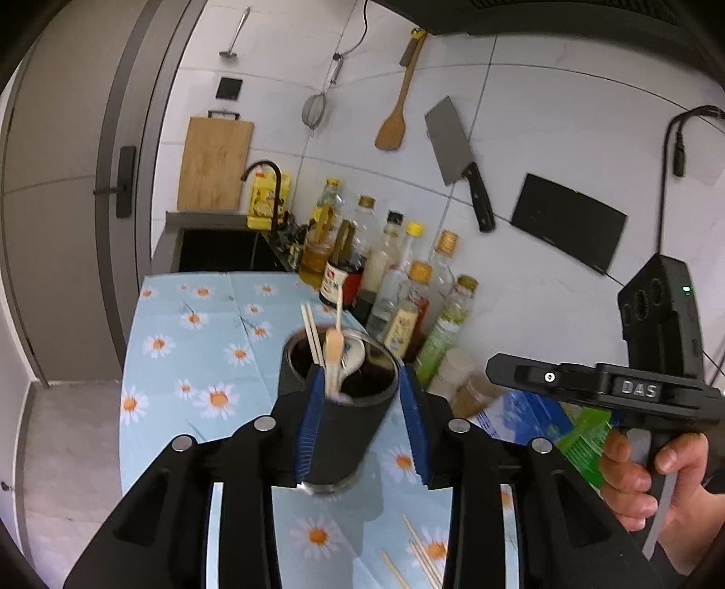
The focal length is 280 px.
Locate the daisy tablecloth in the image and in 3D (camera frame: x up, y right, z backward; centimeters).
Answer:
[190, 354], at (-8.2, -27.8, -38.3)

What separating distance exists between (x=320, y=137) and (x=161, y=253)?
677 millimetres

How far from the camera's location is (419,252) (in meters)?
0.51

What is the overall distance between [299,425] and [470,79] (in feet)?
2.00

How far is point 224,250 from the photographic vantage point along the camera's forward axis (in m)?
0.97

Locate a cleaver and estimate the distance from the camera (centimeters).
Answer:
[458, 154], 43.3 centimeters

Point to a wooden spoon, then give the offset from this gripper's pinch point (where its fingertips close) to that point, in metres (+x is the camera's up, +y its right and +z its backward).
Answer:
(333, 349), offset (-0.009, -0.028, -0.129)

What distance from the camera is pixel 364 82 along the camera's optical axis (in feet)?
2.17

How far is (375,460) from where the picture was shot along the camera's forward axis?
322 mm

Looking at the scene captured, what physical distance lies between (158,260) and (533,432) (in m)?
0.89

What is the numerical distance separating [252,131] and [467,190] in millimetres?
857

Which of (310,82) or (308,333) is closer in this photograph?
(308,333)

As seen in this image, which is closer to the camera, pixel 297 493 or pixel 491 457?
pixel 491 457

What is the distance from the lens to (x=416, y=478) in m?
0.31

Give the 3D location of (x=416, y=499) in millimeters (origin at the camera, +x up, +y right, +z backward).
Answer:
(-240, 64, -278)

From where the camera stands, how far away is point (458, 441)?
0.235 ft

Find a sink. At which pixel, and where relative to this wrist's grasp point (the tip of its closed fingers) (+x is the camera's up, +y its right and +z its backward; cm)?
(222, 249), offset (23.9, -54.4, -83.7)

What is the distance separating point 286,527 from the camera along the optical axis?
211 mm

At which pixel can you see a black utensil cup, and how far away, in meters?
(345,422), 0.202 meters

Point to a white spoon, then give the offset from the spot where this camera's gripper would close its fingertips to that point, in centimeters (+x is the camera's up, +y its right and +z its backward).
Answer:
(354, 358), offset (-2.2, -1.0, -15.4)

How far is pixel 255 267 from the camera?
3.475ft

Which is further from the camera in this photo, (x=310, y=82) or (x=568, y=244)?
(x=310, y=82)

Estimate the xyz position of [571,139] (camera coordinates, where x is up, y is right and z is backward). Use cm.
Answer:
(23.8, 30.2, -27.1)
